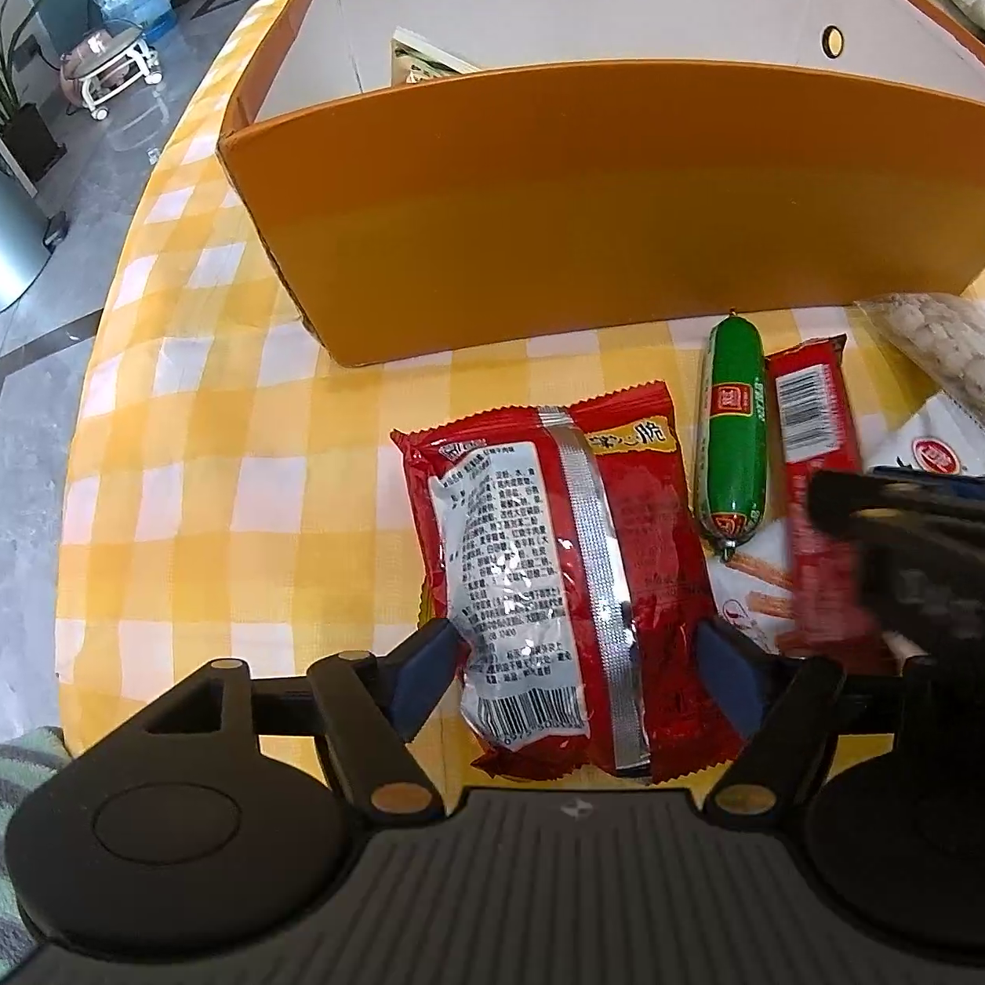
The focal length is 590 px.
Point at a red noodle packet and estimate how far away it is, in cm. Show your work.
Location: (557, 536)
Endpoints: (529, 407), (605, 770)
Size in the image = √((605 - 529)² + (770 - 407)²) = 371 px
True size ≈ 9.8 cm
Distance from the camera = focal length · true size / size in the image = 590 · 9.8 / 371 = 15.6 cm
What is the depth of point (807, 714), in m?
0.079
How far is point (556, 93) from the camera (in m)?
0.121
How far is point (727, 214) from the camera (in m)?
0.172
